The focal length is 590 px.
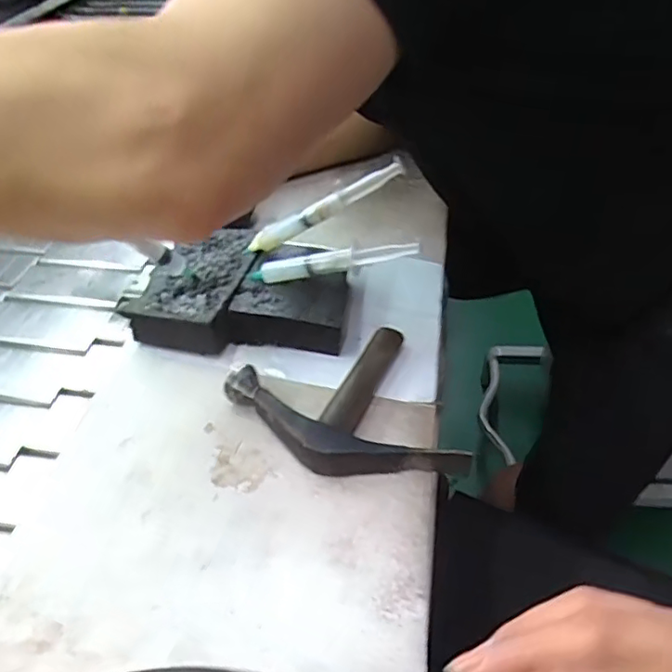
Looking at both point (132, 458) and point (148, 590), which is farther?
point (132, 458)

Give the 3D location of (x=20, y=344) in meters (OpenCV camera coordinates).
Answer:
(-0.304, 0.009, 0.566)

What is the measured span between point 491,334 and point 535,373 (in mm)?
153

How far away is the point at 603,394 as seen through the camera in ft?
2.347

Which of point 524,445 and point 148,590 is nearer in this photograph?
point 148,590

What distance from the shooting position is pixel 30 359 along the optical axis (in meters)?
0.546

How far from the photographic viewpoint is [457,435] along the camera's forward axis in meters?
1.165

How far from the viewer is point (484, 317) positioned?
1.269m

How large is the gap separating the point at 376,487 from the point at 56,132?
26.5 cm

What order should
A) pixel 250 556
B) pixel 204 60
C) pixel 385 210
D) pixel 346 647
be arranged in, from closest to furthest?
pixel 204 60
pixel 346 647
pixel 250 556
pixel 385 210

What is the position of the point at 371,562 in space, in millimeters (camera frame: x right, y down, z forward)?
(20, 129, 335)

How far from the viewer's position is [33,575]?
0.335 meters

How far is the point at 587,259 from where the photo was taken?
634 mm

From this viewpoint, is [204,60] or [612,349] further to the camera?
[612,349]

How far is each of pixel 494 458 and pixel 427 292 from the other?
741mm

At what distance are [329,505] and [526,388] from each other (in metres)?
1.097

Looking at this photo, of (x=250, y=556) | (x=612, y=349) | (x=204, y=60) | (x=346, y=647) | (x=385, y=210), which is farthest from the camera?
(x=612, y=349)

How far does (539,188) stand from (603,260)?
0.406 feet

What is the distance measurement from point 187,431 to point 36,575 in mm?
122

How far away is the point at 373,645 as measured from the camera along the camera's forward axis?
30.5cm

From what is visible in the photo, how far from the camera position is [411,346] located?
1.537ft

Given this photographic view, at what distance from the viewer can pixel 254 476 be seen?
1.250ft

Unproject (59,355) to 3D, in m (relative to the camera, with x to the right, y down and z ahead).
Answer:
(-0.257, 0.019, 0.546)
